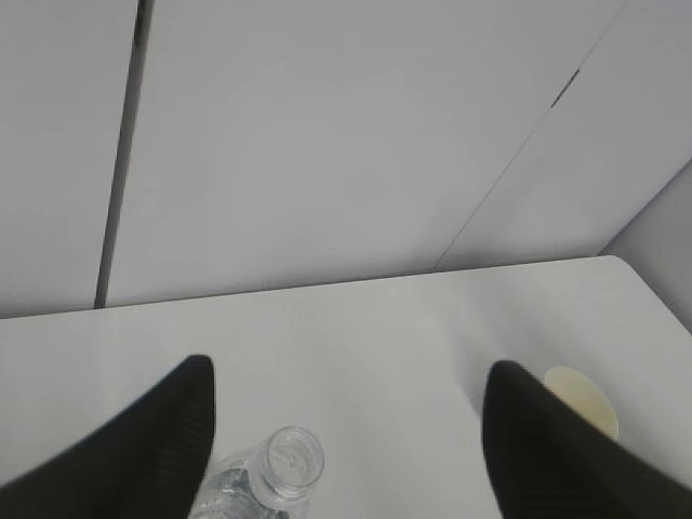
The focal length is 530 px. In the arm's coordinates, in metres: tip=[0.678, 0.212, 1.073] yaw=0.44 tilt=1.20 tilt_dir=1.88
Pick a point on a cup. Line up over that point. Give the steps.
Cup: pixel (584, 396)
Where the gripper would land: below the picture
Offset right in the picture ≈ 0.315 m
Offset up in the picture ≈ 0.198 m
Picture right, in the arm's axes = (cos(yaw), sin(yaw)) = (cos(0.44), sin(0.44)) = (0.905, 0.426)
Picture up, in the arm's axes = (-sin(yaw), cos(yaw)) = (-0.426, 0.905)
Move = offset right · picture right + offset up · picture up = 0.315 · (0.905, 0.426) + 0.198 · (-0.426, 0.905) = (0.201, 0.313) m
New position = tip + move = (0.678, 0.212) + (0.201, 0.313) = (0.879, 0.525) m
Distance to move = √(0.201² + 0.313²) = 0.372 m
Lined up before moving (within 0.02 m)? 0.372 ≥ 0.02, so no
